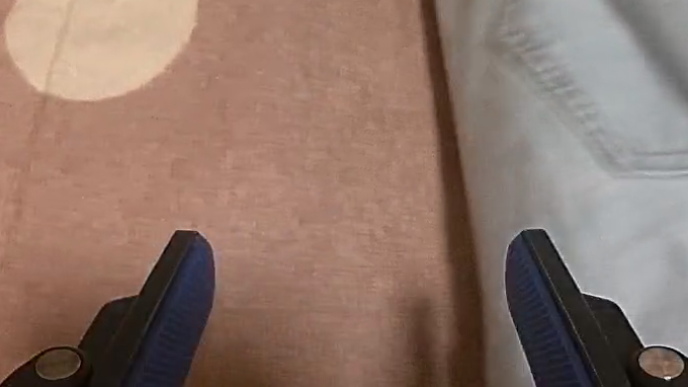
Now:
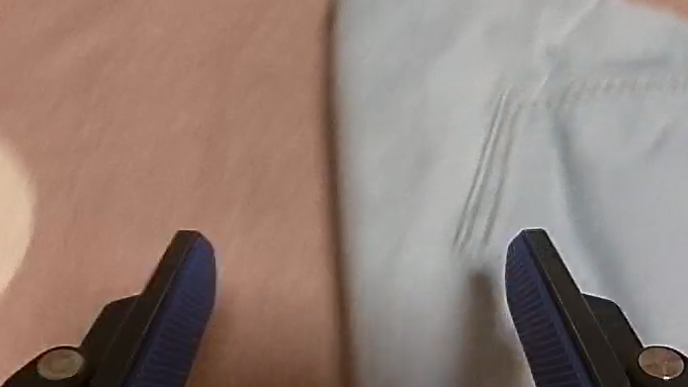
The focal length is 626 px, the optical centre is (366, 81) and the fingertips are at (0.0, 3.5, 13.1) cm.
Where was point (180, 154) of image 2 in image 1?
out of view
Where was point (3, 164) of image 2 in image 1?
out of view
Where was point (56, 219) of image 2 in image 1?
[220, 15]
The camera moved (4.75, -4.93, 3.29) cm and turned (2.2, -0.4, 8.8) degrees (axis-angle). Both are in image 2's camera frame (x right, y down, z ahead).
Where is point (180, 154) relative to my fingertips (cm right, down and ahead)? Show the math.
In image 1: out of view, so can't triangulate
Depth ≈ 19.7 cm
Right of the camera ≈ -6.1 cm
Down from the camera ≈ 2.4 cm
Offset = (right, down, depth) - fingertips = (-6.1, 2.4, 19.7) - (0.0, 3.5, 13.1) = (-6.1, -1.1, 6.6) cm
If I closed now, would that point be between the fingertips? no
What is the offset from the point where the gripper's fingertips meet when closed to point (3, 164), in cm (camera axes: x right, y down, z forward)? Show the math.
In image 1: out of view, so can't triangulate
Depth ≈ 18.4 cm
Right of the camera ≈ -12.2 cm
Down from the camera ≈ 2.8 cm
Offset = (right, down, depth) - fingertips = (-12.2, 2.8, 18.4) - (0.0, 3.5, 13.1) = (-12.2, -0.7, 5.3) cm
If I closed now, would that point be between the fingertips? no
